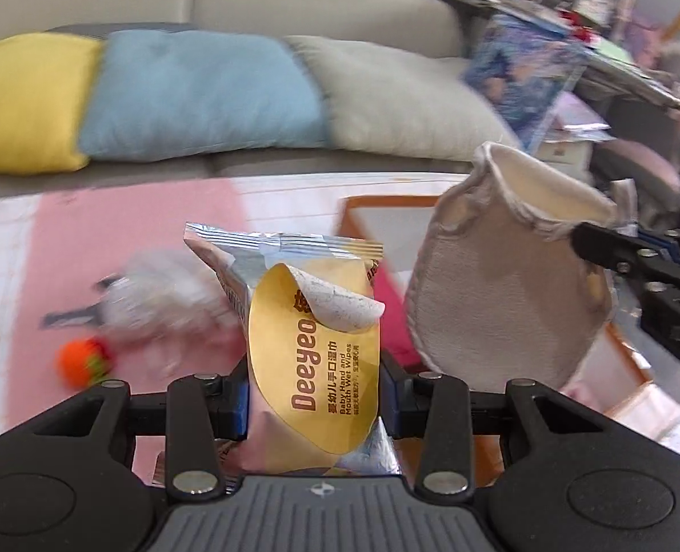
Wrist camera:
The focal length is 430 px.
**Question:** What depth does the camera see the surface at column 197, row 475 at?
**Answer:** 6.1 centimeters.

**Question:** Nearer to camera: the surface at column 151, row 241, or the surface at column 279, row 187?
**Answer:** The surface at column 151, row 241.

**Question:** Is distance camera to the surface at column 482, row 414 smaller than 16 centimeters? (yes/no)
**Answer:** Yes.

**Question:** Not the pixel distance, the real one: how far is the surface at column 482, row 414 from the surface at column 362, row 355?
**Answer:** 4.8 centimeters.

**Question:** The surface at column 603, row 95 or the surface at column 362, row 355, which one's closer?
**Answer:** The surface at column 362, row 355.

